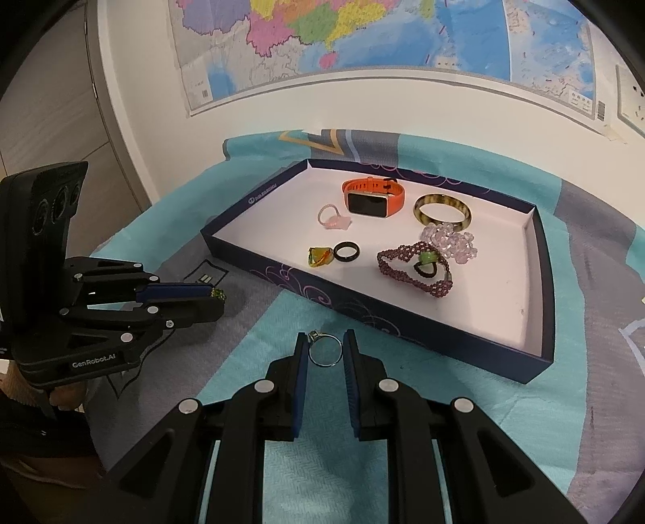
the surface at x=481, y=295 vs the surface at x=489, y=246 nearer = surface at x=481, y=295
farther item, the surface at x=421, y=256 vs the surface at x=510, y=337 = surface at x=421, y=256
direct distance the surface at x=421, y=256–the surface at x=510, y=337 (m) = 0.094
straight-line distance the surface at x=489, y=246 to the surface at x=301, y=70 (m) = 0.409
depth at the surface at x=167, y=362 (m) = 0.159
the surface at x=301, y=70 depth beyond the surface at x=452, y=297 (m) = 0.157
